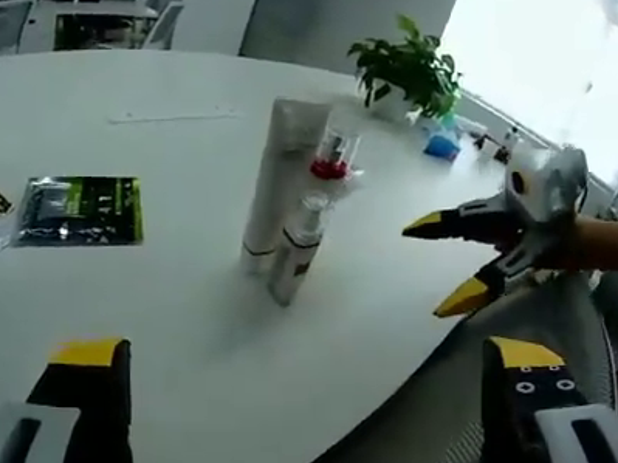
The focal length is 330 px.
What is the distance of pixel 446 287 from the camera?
1.437 ft

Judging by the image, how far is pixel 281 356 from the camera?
11.07 inches

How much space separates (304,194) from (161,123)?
0.388 m

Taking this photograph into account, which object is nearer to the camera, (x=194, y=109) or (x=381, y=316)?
(x=381, y=316)

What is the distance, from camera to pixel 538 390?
0.070 meters

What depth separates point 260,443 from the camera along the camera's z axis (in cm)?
21.3

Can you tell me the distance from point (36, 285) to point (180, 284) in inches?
5.93

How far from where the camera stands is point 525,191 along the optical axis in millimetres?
255

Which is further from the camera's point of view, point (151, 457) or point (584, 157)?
point (584, 157)

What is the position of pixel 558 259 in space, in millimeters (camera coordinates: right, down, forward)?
(262, 37, 273)

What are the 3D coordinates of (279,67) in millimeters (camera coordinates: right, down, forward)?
(-122, -670, 1225)

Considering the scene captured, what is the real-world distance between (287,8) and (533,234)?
3.804 meters

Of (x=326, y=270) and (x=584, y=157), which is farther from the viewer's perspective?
(x=326, y=270)

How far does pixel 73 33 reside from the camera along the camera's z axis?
89.99 inches

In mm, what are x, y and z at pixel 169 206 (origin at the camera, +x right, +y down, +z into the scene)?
(-173, -28, 382)

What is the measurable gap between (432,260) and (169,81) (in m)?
0.735

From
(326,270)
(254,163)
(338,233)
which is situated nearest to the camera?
(326,270)

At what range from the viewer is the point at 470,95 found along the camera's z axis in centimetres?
216.8

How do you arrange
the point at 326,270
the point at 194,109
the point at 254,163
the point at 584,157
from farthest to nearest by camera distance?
the point at 194,109 → the point at 254,163 → the point at 326,270 → the point at 584,157

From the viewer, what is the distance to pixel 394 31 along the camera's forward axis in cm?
241.6

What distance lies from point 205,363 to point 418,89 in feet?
3.284

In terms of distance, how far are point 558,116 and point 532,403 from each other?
8.424ft

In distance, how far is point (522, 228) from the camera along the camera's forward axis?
280 millimetres
